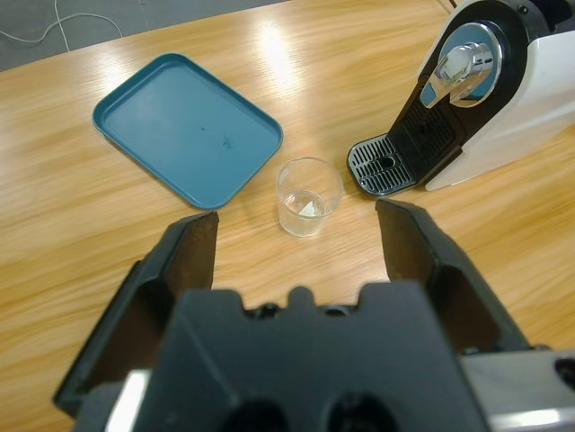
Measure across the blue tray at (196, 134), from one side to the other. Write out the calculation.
Real span ≈ 17.4 cm
Opposite edges: (151, 173), (221, 82)
Apparent span = sqrt((221 - 151)^2 + (173 - 82)^2) = 115 px
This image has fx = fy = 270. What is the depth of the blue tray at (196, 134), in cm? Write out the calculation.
Distance = focal length * real span / apparent span = 270 * 17.4 / 115 = 40.9 cm
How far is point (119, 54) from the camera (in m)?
0.411
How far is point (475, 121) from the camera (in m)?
0.246
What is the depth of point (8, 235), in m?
0.323
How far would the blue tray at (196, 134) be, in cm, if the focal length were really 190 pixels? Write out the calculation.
Distance = focal length * real span / apparent span = 190 * 17.4 / 115 = 28.7 cm
